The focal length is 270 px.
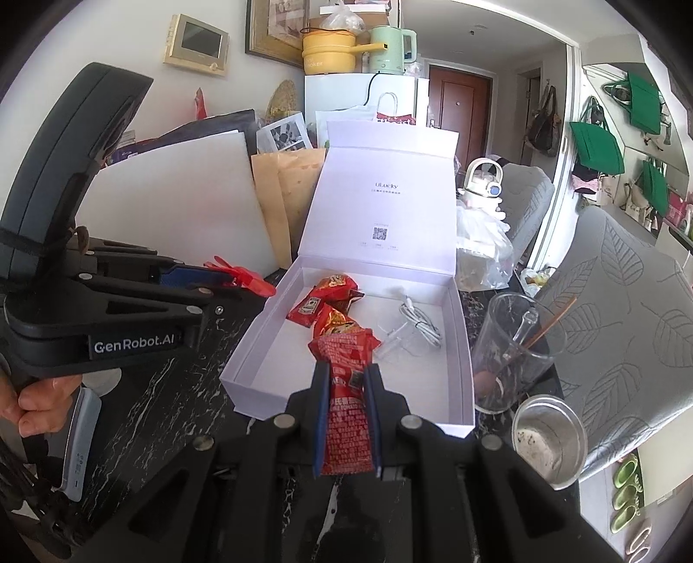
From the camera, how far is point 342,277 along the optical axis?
1.195 ft

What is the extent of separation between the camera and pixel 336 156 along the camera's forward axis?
42.0 cm

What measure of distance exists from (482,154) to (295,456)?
429.4 centimetres

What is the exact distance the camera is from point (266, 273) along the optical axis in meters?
0.43

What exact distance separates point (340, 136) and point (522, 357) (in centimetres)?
43.3

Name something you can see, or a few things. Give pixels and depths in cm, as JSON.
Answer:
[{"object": "red snack packet", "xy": [349, 390], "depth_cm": 11.3}]

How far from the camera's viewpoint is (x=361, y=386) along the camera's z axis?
0.11 meters

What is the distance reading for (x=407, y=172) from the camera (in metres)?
0.39

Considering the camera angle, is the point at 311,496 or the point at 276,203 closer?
the point at 311,496

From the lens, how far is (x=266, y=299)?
153 mm

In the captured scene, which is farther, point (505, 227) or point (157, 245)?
point (505, 227)

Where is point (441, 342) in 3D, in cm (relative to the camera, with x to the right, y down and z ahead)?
(12.3, 5.4, 32.0)

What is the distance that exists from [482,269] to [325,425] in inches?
14.38

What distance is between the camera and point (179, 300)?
99 millimetres

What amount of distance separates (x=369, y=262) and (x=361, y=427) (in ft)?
0.94

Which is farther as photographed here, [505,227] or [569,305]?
[505,227]

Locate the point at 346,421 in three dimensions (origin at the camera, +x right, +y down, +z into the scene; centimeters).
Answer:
(0.1, 5.0, 10.2)

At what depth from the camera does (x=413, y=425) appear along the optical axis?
0.07 metres
